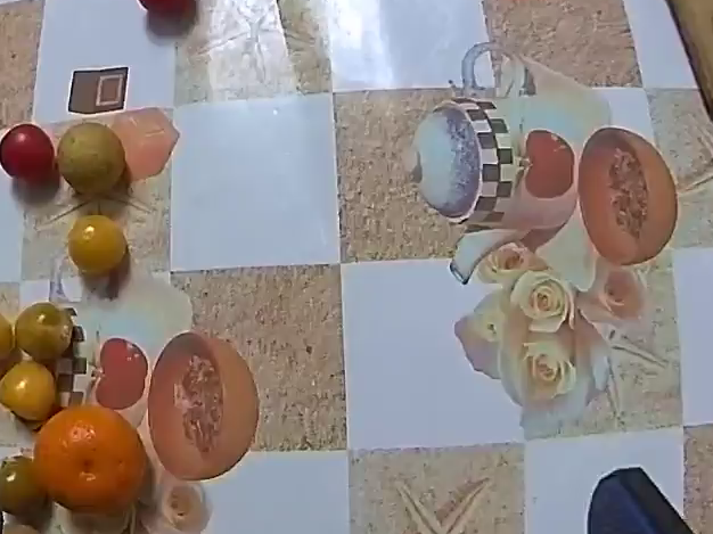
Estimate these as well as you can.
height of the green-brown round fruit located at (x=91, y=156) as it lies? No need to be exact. Its top is 2 centimeters up.
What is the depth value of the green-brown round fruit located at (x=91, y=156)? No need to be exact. Its depth is about 25 centimeters.
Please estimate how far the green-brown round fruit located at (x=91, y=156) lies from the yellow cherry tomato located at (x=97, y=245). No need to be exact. Roughly 3 centimeters in a straight line.
